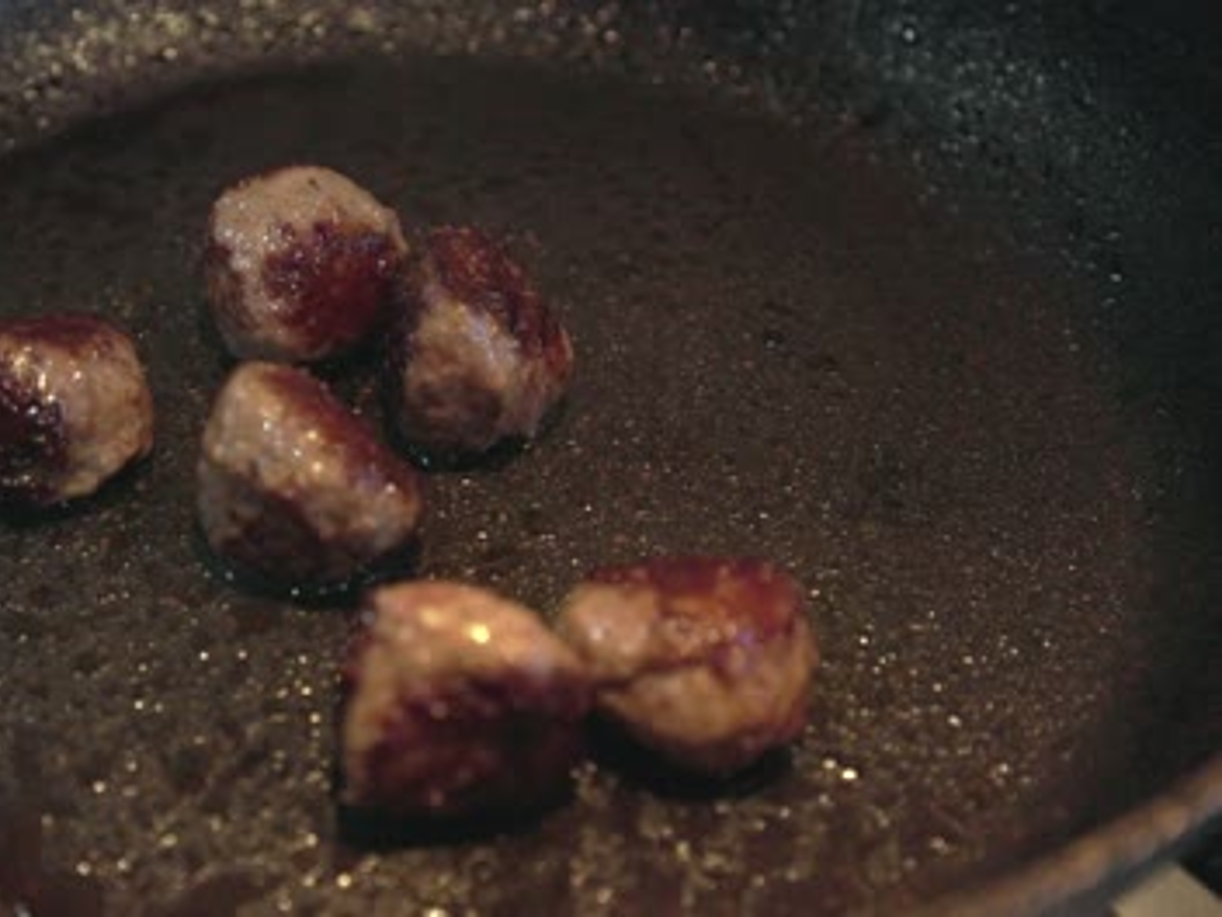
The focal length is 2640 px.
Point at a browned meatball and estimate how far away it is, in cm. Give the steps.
Location: (696, 654)
Edge pixels: (567, 599), (807, 703)
Span in the image = sqrt((807 - 567)^2 + (703 - 599)^2) = 262 px
True span ≈ 3.8 cm
Depth = focal length * true span / span in the image = 2640 * 3.8 / 262 = 38.3 cm
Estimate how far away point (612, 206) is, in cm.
50.7
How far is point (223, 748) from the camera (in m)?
0.408
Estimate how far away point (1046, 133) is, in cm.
52.2
